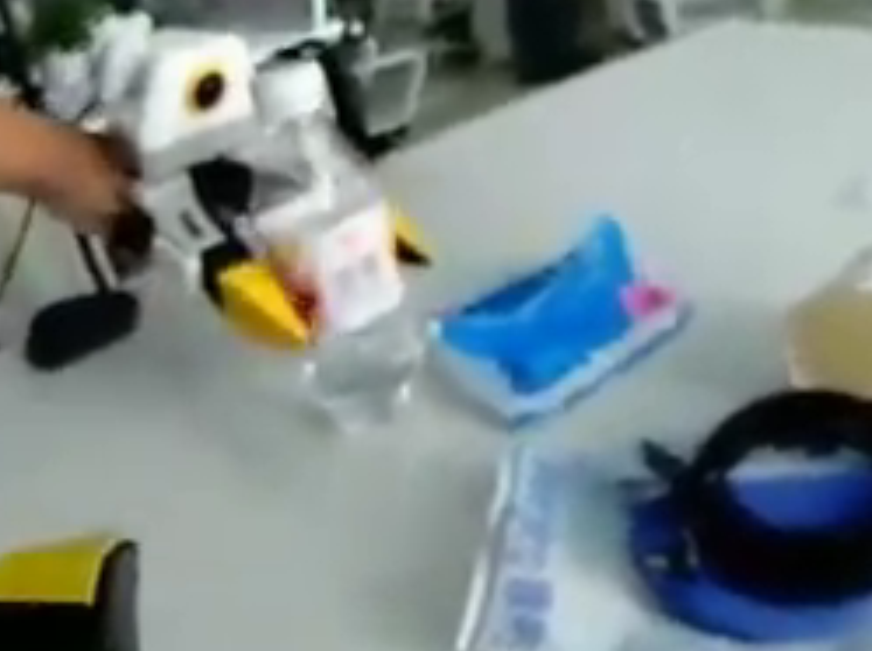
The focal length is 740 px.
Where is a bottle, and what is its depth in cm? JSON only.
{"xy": [334, 236], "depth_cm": 30.2}
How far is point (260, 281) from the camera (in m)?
0.30
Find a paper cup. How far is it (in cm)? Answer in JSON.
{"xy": [870, 337], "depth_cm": 28.0}
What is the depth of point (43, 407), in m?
0.39
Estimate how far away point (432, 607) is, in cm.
24.5
